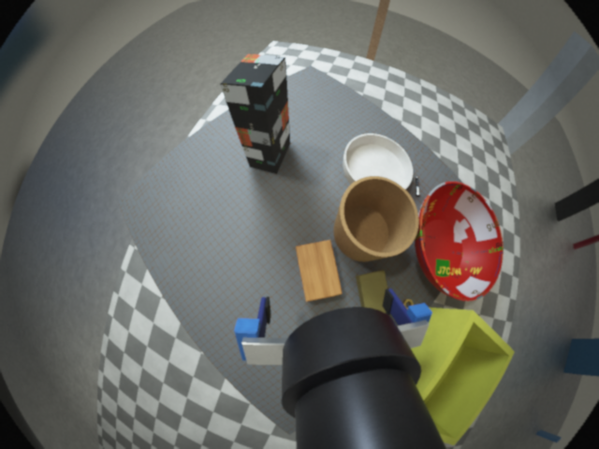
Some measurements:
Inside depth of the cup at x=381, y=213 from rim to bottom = 6.5 cm
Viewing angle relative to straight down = 17°
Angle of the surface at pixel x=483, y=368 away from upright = 0°
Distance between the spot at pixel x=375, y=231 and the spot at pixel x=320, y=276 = 9.4 cm
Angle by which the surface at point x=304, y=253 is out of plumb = 90°
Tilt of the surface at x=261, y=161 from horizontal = 90°
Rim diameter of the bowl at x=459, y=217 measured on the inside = 14.1 cm
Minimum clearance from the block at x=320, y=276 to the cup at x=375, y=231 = 0.8 cm
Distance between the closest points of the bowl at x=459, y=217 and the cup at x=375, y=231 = 0.7 cm
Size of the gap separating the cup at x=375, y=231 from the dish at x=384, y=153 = 0.8 cm
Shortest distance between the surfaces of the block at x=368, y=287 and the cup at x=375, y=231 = 1.3 cm
